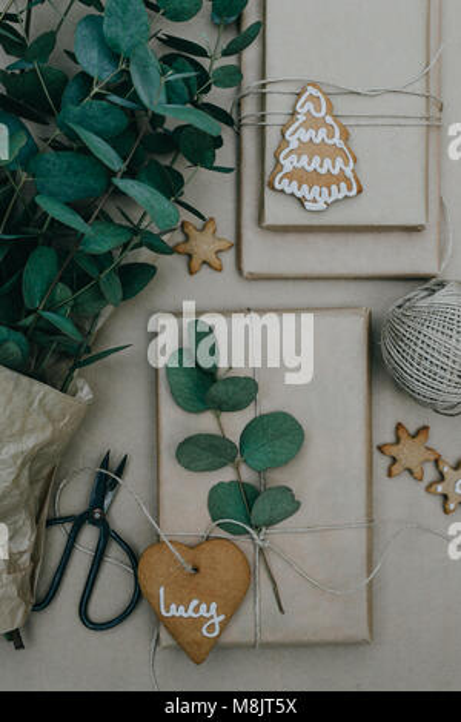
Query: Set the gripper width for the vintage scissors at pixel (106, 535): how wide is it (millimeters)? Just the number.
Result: 61
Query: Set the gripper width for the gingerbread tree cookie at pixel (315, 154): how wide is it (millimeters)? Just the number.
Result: 49
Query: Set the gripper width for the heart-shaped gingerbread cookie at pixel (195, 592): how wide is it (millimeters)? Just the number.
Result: 74
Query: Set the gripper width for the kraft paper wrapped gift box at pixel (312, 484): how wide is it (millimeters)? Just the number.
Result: 139
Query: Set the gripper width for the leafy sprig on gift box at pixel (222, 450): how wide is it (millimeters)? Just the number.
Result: 78
